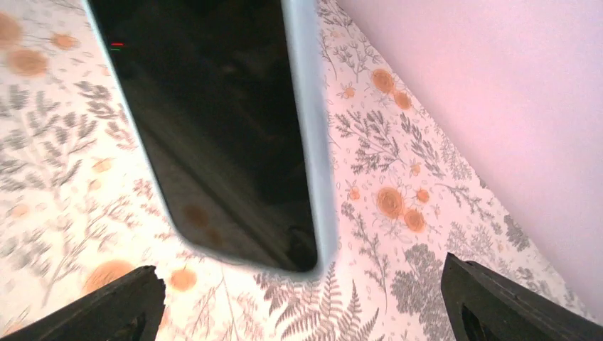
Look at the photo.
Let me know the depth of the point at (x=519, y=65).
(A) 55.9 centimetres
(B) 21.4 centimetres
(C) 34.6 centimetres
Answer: (C)
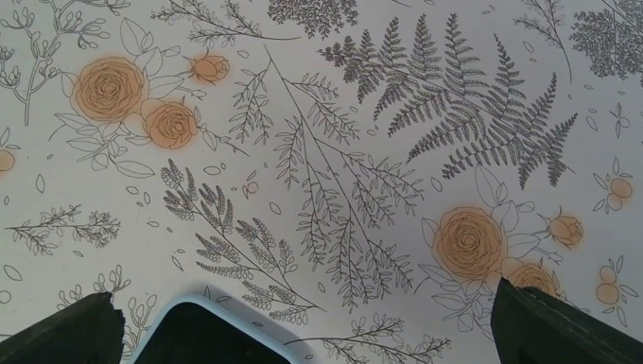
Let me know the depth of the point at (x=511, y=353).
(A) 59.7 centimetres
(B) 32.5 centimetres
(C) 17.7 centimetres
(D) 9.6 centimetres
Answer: (D)
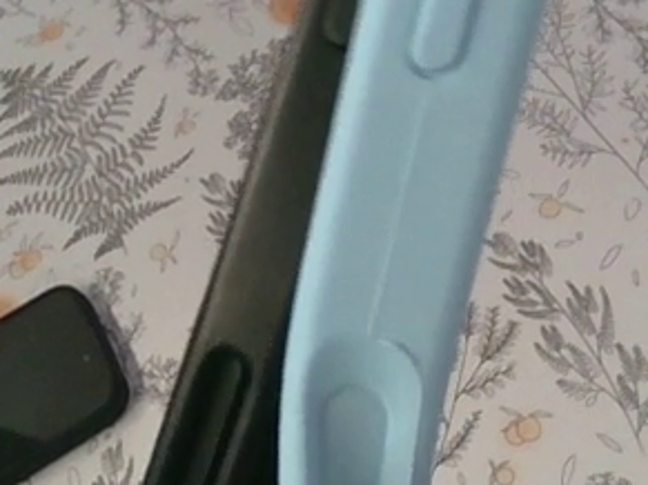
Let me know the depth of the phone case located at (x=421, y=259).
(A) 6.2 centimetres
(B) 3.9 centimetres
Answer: (A)
